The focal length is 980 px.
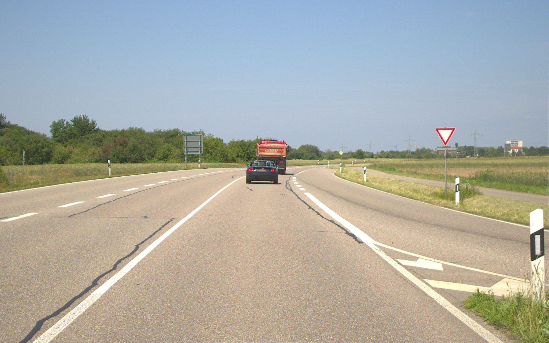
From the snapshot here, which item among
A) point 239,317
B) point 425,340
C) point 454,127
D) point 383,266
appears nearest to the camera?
point 425,340

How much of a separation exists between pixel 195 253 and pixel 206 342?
271 inches

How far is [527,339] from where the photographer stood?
25.7ft

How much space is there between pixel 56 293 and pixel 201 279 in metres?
1.96

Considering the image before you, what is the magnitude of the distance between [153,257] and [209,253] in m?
1.09

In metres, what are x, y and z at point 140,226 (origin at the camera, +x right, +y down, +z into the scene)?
(-2.68, 1.18, 19.89)

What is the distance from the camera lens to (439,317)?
31.1 feet

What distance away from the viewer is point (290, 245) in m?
16.3

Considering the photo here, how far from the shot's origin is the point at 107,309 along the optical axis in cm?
956

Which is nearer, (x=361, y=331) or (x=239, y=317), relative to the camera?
(x=361, y=331)

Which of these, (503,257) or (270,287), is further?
(503,257)

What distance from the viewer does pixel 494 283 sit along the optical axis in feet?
39.4

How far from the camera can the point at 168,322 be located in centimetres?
889

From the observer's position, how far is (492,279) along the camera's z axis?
1245cm

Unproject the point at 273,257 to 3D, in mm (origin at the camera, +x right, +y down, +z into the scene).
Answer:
(6, 1310, 14388)

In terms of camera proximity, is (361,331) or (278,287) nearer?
(361,331)

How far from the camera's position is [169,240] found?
17.0 meters

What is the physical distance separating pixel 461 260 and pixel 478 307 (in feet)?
16.9

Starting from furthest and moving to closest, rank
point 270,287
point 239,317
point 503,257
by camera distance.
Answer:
point 503,257, point 270,287, point 239,317

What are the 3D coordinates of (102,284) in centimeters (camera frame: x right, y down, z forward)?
(-194, 132, 1116)

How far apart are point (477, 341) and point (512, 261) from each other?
6.96 meters

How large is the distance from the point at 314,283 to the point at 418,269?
2.12 metres

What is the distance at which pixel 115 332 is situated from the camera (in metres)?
8.33
